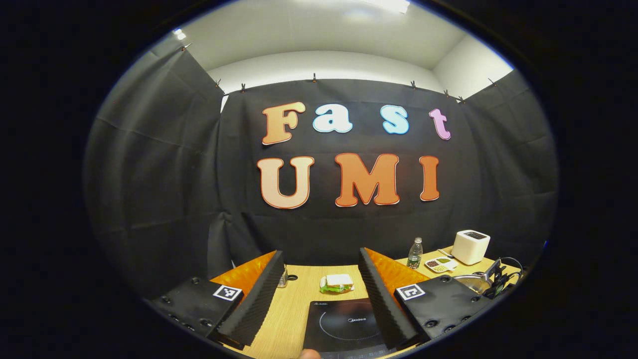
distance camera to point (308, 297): 18 inches
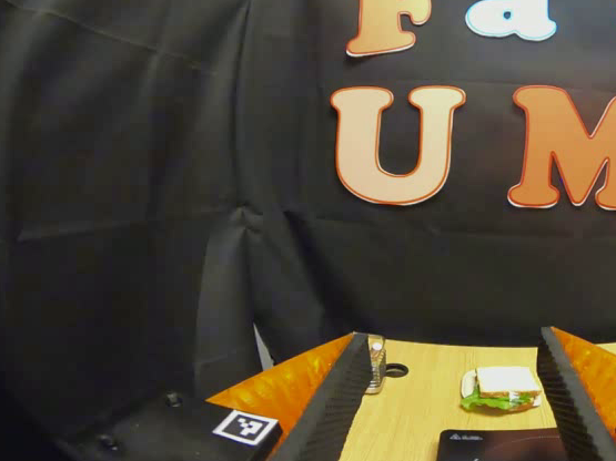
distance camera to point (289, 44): 33 inches
